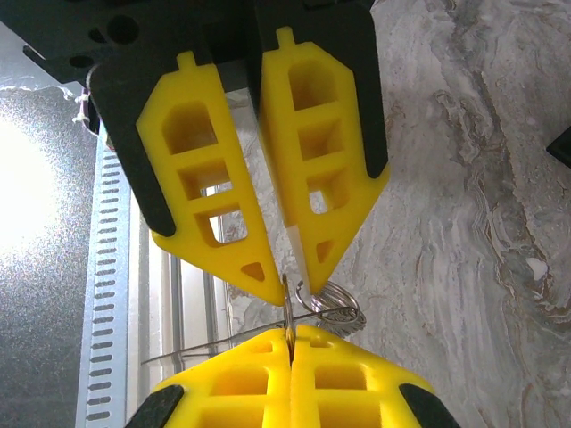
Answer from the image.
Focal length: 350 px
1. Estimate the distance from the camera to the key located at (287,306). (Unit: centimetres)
about 9.1 cm
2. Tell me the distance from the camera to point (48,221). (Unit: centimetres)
about 35.1 cm
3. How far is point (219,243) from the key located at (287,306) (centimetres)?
about 2.5 cm
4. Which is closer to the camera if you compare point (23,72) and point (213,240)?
point (213,240)
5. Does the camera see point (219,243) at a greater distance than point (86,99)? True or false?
false
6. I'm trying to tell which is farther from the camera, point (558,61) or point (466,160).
point (558,61)
